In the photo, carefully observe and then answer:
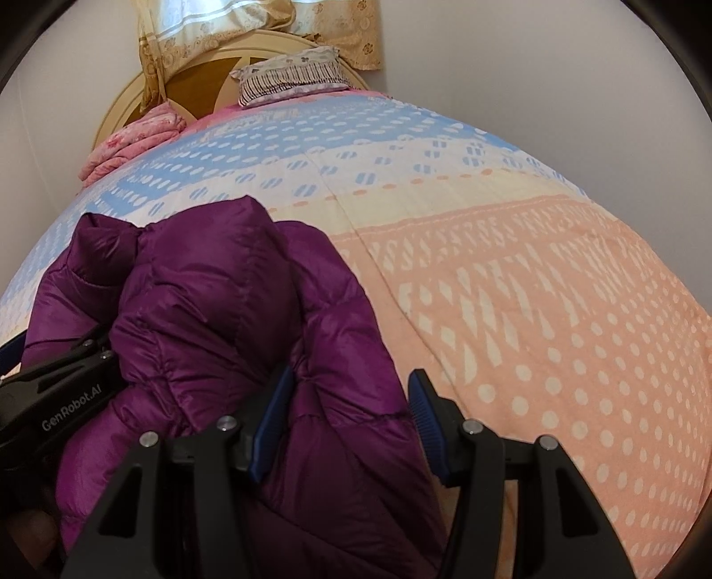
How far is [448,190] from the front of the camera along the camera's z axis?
0.752ft

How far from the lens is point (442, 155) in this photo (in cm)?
28.9

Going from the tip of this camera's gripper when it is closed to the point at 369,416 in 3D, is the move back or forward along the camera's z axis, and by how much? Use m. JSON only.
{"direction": "back", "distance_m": 0.035}

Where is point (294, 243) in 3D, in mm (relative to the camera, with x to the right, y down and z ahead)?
(-22, -26, 112)

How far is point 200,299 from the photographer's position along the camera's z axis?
8.8 centimetres

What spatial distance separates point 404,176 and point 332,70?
1245mm

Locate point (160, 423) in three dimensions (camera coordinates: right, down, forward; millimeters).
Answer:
(-72, 46, 80)

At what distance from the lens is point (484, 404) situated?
10.2 centimetres

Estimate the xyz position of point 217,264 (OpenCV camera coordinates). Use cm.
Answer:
(-4.7, -1.4, 9.1)

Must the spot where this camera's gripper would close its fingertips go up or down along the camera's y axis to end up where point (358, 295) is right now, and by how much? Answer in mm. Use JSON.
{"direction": "up", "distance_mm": 40}

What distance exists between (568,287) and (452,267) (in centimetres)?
8.5

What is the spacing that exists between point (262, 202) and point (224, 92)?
1.40 metres

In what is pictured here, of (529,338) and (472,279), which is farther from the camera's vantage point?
(472,279)

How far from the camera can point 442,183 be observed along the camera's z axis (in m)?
0.24

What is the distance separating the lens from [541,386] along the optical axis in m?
0.10

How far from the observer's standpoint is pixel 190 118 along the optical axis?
104.3cm

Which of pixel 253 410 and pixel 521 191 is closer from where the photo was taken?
pixel 253 410

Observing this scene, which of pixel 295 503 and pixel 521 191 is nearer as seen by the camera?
pixel 295 503

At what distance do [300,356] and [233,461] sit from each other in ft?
0.18

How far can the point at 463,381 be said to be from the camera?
11.1 cm

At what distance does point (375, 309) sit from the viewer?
0.486ft

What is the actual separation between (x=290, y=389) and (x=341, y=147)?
0.34 m

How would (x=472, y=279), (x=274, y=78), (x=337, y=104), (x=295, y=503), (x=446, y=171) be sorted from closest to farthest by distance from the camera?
1. (x=295, y=503)
2. (x=472, y=279)
3. (x=446, y=171)
4. (x=337, y=104)
5. (x=274, y=78)

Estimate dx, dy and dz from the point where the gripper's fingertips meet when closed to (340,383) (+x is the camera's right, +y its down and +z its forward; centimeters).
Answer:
(-0.4, -0.7, -2.9)

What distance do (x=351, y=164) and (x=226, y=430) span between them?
0.968 feet

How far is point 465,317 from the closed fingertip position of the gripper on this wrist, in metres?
0.07

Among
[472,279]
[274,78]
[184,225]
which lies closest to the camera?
[184,225]
